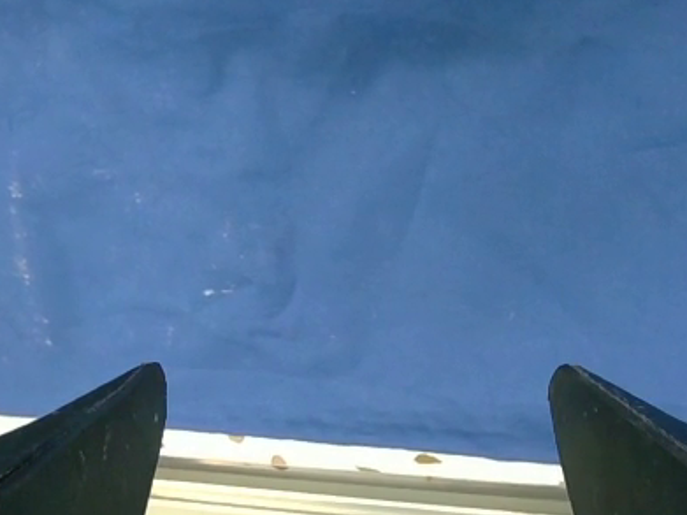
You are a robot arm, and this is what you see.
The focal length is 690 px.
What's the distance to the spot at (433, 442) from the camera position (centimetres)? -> About 29.3 centimetres.
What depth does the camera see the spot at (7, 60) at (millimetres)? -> I'd say 246 millimetres.
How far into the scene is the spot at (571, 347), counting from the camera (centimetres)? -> 26.0 centimetres from the camera.
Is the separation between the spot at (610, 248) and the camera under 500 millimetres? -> Yes
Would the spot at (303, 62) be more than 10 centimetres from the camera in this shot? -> Yes
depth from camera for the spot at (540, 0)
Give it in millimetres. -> Roughly 195 millimetres from the viewpoint.
